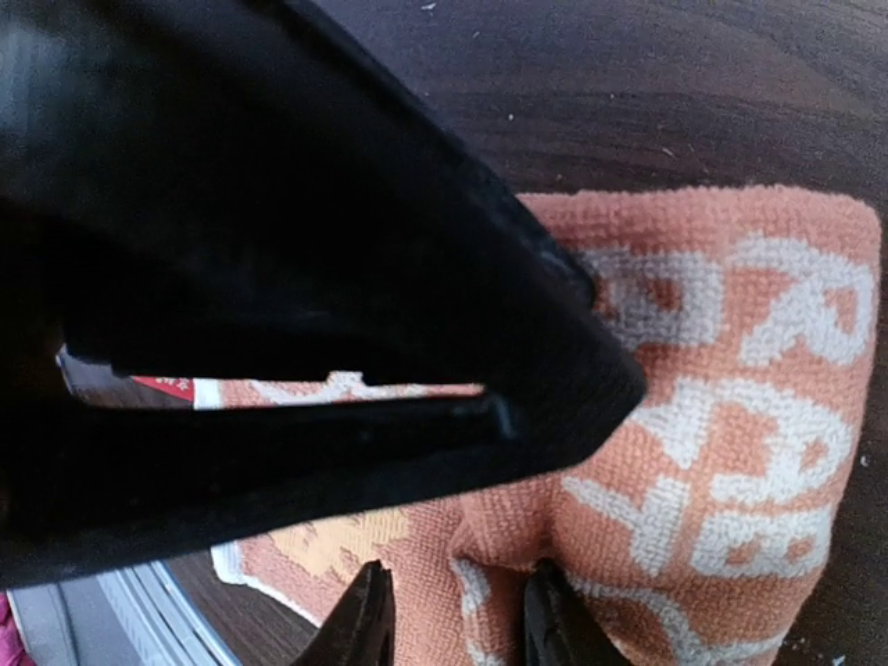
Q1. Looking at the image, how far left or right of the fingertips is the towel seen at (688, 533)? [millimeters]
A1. right 32

